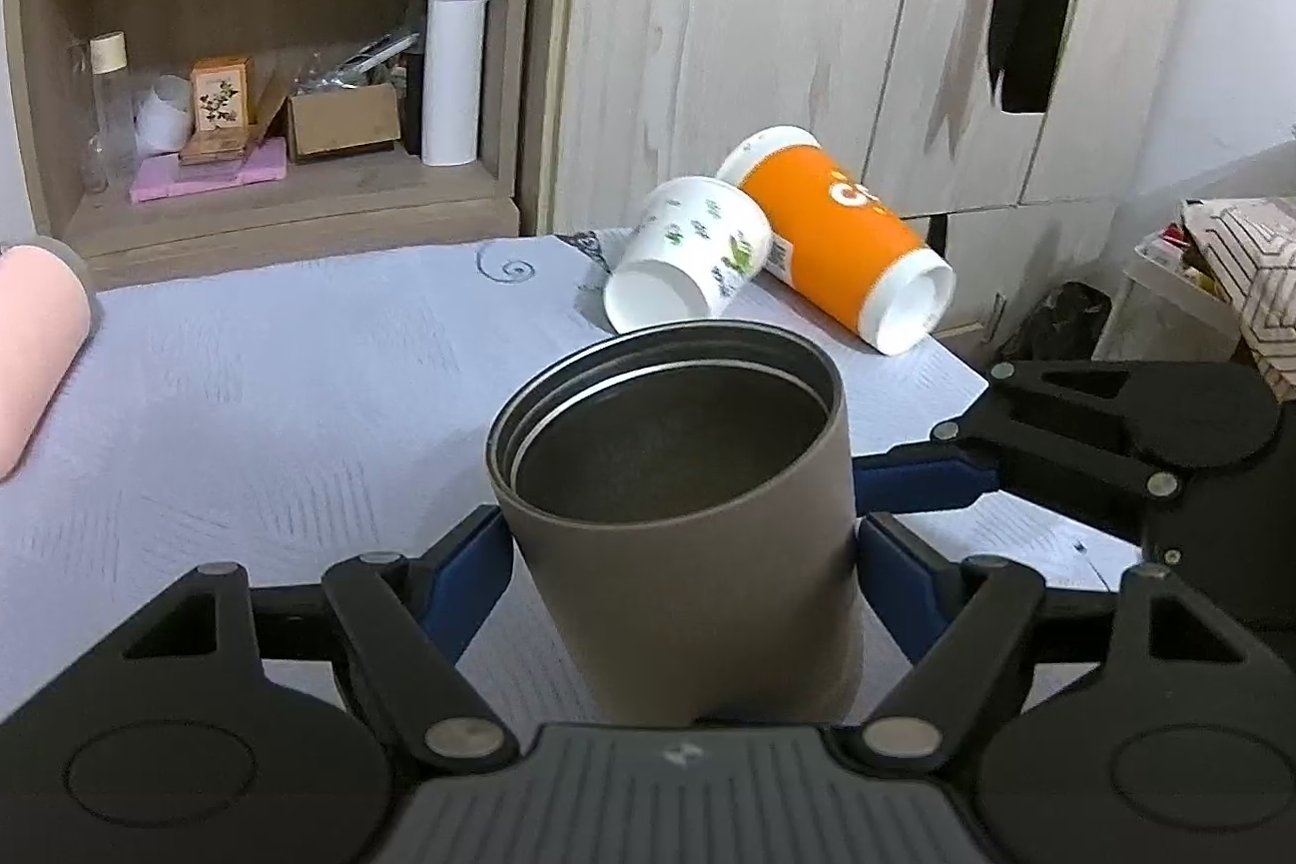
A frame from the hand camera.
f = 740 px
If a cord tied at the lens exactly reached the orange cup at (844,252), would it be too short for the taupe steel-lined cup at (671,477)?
no
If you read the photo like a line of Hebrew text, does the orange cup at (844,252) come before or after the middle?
before
